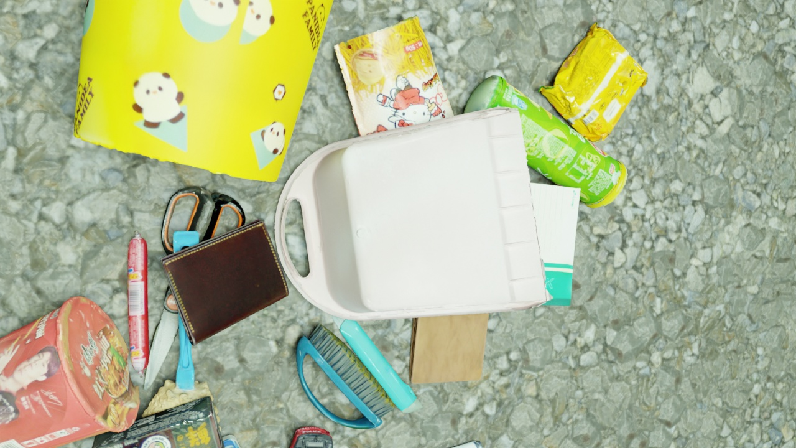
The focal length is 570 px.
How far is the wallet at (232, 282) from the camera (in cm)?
61.1
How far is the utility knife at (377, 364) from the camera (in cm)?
70.0
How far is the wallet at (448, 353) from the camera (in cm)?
72.5
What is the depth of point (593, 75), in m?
0.729
